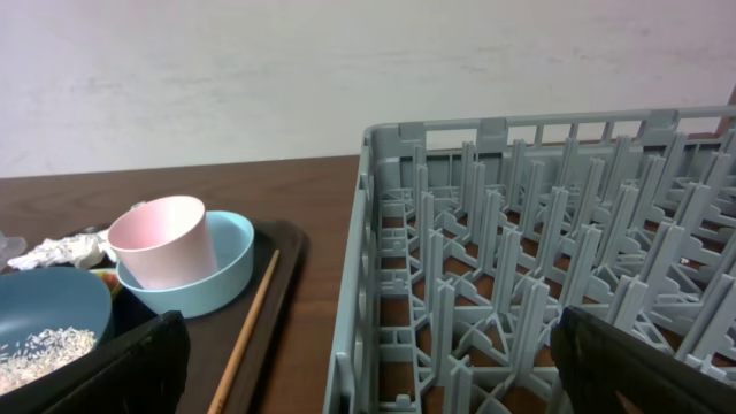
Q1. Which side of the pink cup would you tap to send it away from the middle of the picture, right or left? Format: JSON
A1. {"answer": "right"}

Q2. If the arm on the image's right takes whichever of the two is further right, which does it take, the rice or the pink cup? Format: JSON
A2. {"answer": "the pink cup"}

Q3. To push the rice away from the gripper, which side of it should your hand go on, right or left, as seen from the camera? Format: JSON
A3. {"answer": "right"}

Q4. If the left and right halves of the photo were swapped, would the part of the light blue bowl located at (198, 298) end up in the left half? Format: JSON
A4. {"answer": "no"}

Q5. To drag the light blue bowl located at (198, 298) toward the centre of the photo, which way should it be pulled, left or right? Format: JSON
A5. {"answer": "right"}

